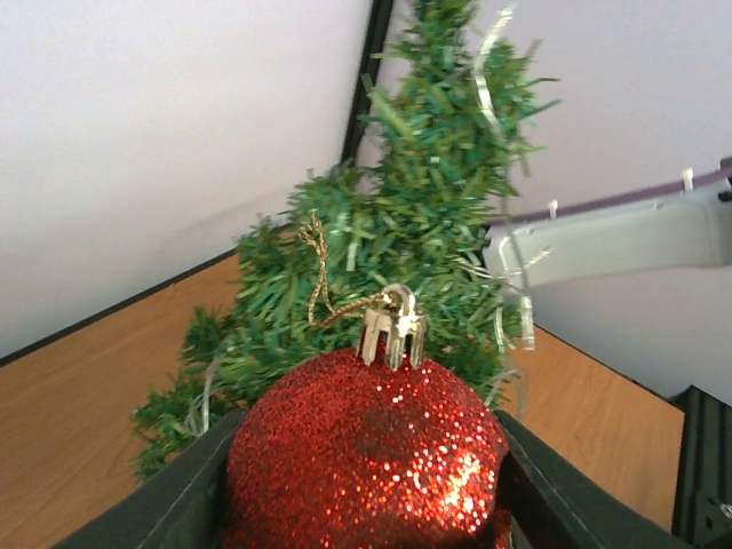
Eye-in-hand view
What depth would a depth sensor at the camera report for the spot at pixel column 125, row 148 in mm? 520
Which object, the spot at pixel column 420, row 191 or the spot at pixel column 45, row 64, has more distance to the camera? spot at pixel column 45, row 64
Give me the difference in range between the spot at pixel column 654, row 98 and the spot at pixel column 93, row 515, the first being farther. I need it in mm. 185
The spot at pixel column 598, row 223 is how far from the camera in mm? 341
the depth at the spot at pixel column 294, row 364 in mm? 197
